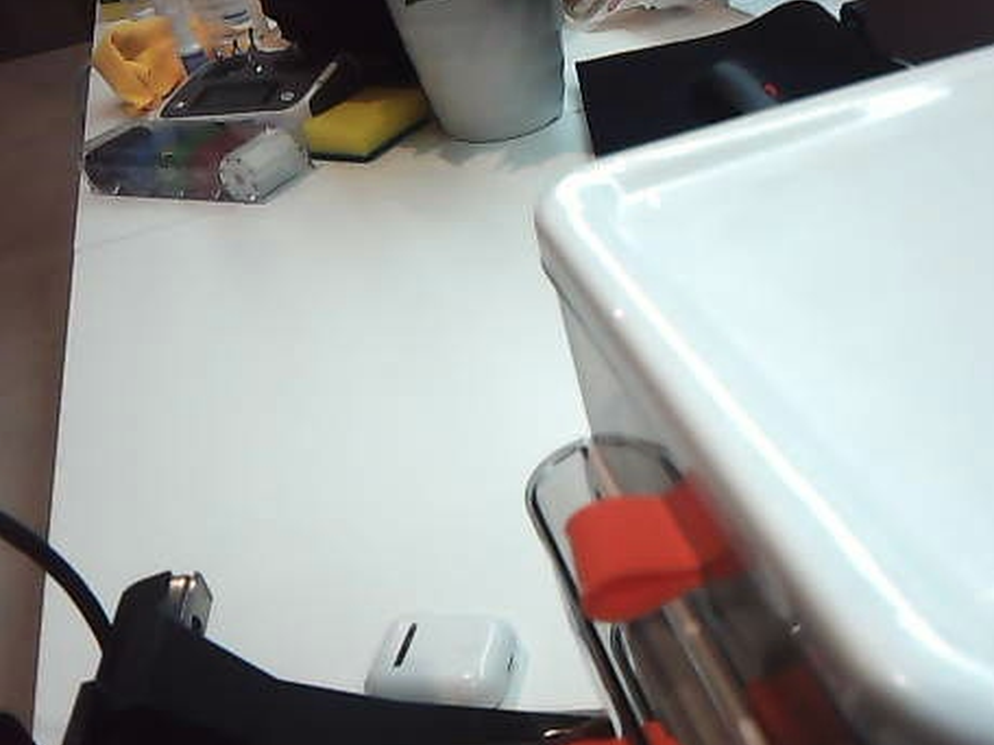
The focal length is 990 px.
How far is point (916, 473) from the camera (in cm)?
10.0
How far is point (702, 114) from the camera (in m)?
0.758
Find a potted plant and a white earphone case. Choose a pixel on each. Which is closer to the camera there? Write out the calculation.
Potted plant: pixel (491, 49), depth: about 76.8 cm
White earphone case: pixel (445, 656), depth: about 38.5 cm
Depths: 38.5 < 76.8
Answer: white earphone case
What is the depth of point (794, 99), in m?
0.732
